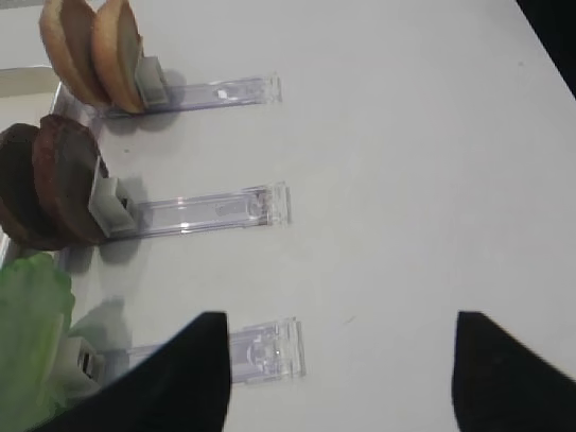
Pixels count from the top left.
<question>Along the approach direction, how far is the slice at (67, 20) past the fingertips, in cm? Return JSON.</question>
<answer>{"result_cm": 28.7}</answer>
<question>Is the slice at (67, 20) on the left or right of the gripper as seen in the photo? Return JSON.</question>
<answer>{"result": "left"}</answer>
